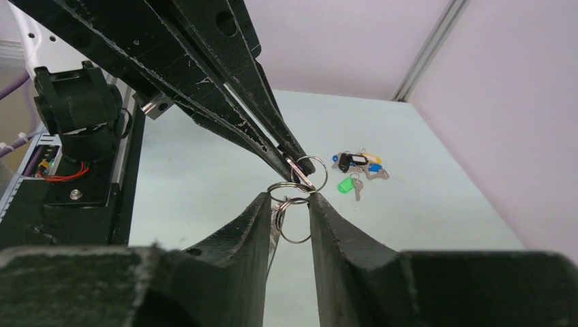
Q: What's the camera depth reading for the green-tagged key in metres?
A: 0.557 m
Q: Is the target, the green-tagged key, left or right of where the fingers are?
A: right
